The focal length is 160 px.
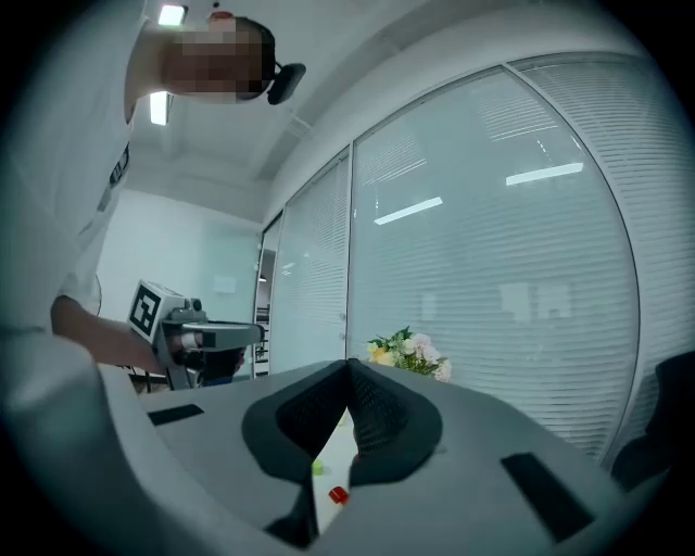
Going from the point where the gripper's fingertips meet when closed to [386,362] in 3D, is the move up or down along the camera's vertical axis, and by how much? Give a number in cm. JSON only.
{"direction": "down", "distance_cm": 17.0}

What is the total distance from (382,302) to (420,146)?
75.1 cm

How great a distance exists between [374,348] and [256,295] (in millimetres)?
2329

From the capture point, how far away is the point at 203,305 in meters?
1.76

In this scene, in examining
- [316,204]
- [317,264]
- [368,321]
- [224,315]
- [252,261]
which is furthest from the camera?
[252,261]

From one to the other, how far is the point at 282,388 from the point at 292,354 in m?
1.26

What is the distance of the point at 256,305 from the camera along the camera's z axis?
225.7 cm

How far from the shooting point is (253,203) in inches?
95.75

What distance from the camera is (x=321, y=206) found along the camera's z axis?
1.16m

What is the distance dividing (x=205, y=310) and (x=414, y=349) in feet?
8.25

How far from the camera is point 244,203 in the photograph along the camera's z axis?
2.33 metres

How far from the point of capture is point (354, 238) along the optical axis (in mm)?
846

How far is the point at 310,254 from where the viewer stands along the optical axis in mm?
1155

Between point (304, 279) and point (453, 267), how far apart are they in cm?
94.1

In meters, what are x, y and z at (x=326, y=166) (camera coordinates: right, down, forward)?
(-0.184, -0.935, 1.223)

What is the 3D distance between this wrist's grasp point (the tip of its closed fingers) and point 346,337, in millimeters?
712

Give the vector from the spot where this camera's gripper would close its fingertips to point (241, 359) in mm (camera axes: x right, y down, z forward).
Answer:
(-147, 66, 92)

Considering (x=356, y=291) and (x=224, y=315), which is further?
(x=224, y=315)

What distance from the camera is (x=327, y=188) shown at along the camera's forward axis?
1.16m

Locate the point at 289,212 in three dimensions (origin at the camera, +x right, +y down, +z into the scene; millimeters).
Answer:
(-639, -712, 1659)

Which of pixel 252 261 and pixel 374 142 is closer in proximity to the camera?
pixel 374 142

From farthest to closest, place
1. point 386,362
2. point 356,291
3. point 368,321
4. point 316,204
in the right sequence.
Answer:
point 316,204 → point 356,291 → point 368,321 → point 386,362

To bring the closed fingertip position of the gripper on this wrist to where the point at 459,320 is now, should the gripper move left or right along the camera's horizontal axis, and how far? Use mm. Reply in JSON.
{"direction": "right", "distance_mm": 356}

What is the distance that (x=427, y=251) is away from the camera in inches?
22.04

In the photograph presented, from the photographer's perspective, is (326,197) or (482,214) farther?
(326,197)

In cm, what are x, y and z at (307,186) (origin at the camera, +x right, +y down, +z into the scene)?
(-38.9, -88.3, 144.1)

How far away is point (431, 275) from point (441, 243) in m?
0.12
